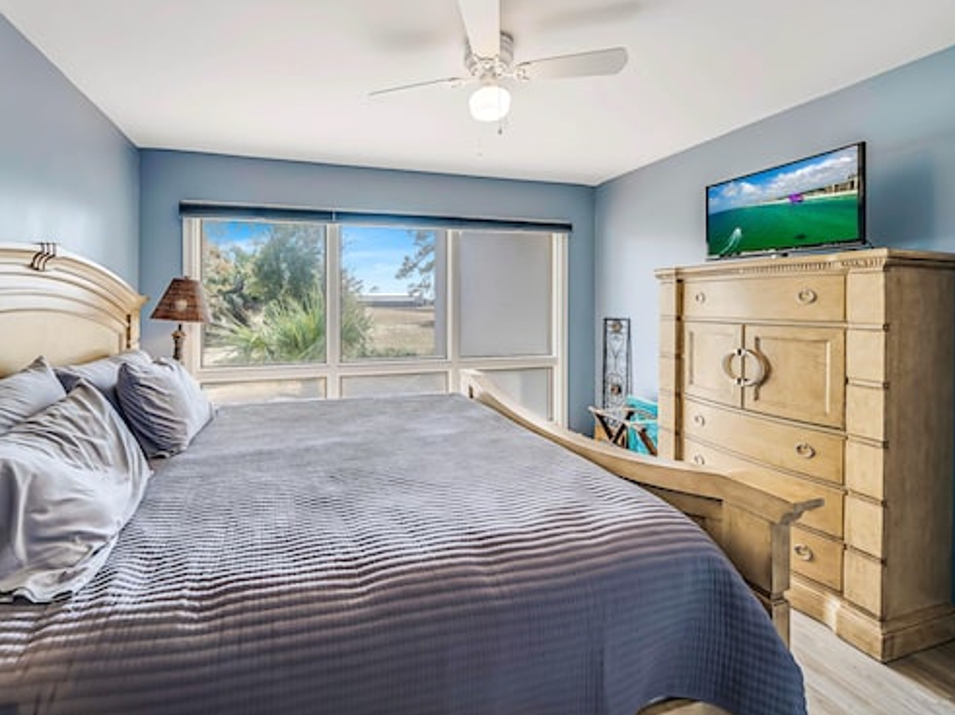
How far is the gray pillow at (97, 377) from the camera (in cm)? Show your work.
Edge pixels: (60, 382), (152, 360)
Physical size ≈ 35.4 cm
Apparent size = √((152 - 60)² + (382 - 360)²) = 95 px
Focal length ≈ 480 px
Distance from the camera = focal length × physical size / apparent size = 480 × 35.4 / 95 = 178.9 cm
